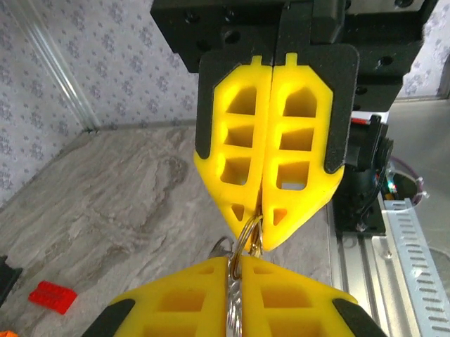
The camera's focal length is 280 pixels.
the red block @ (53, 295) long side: 6.5 centimetres
